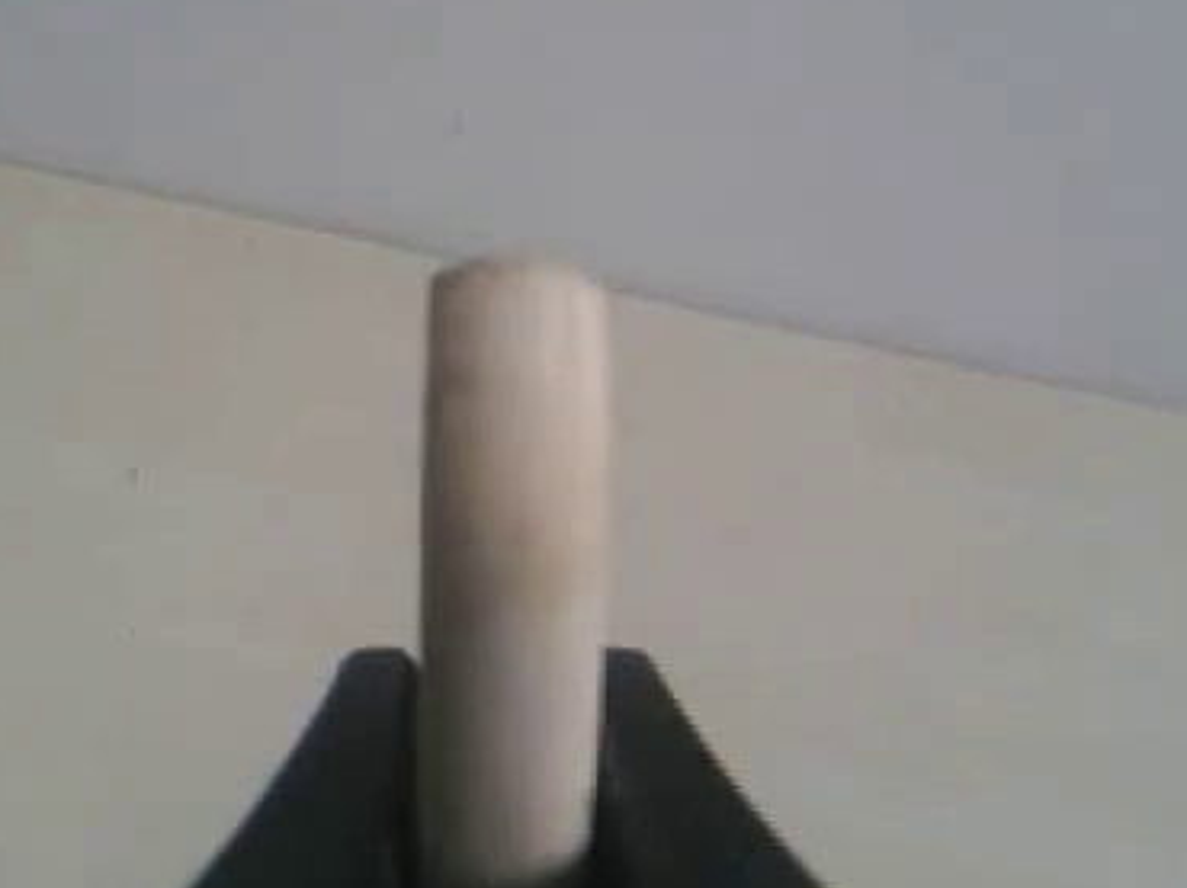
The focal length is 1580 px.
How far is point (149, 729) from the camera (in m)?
0.322
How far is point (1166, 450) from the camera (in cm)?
43.4
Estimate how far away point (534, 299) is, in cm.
8.9
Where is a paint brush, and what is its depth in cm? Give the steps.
Pixel: (514, 488)
Edges: (418, 709), (601, 712)
Span in the image = √((601 - 418)² + (712 - 709)²) = 183 px
Real span ≈ 1.1 cm
Distance = focal length × real span / span in the image = 1580 × 1.1 / 183 = 9.5 cm
